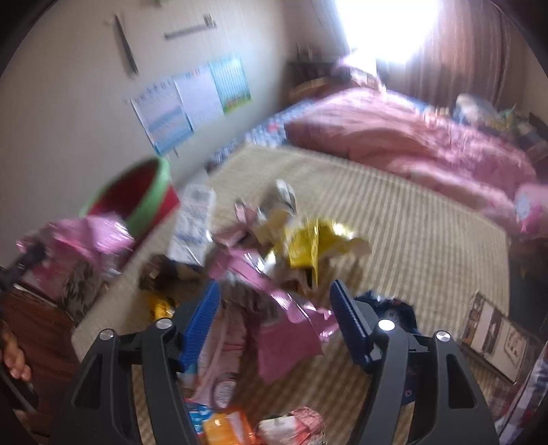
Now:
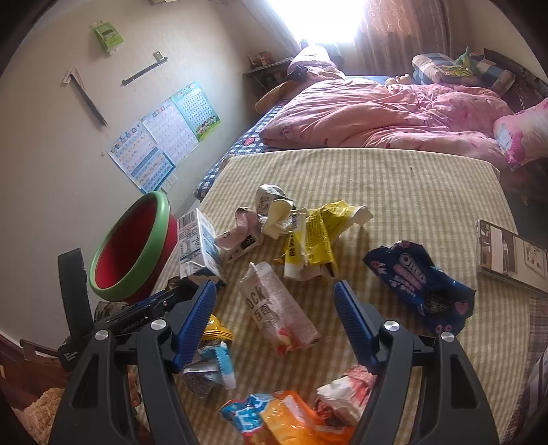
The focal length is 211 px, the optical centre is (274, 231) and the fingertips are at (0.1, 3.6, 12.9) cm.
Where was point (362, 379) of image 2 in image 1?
[307, 424]
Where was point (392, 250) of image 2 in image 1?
[381, 304]
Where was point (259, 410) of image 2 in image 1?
[203, 417]
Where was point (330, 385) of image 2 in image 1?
[275, 420]
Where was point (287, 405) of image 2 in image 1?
[231, 421]
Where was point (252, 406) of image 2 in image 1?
[197, 411]
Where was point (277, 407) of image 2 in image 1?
[221, 421]
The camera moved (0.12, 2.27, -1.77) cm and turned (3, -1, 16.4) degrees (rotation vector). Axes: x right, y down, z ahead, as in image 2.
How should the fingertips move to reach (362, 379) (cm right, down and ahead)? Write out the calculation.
In image 1: (307, 424)
Lens distortion: too large to triangulate
Depth by eye ~ 11.3 cm
Right of the camera ~ 6.3 cm
Down from the camera ~ 10.5 cm
Offset = (right, down, depth) - fingertips = (6.3, 10.5, 11.3) - (0.1, 3.6, 12.9) = (6.2, 6.9, -1.6) cm
Between the fingers? no
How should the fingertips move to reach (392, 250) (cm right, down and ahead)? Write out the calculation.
In image 1: (381, 304)
Lens distortion: too large to triangulate
Depth by eye ~ 16.3 cm
Right of the camera ~ 10.3 cm
Down from the camera ~ 1.7 cm
Offset = (right, down, depth) - fingertips = (10.3, 1.7, 16.3) - (0.1, 3.6, 12.9) = (10.2, -1.9, 3.4) cm
Between the fingers? no
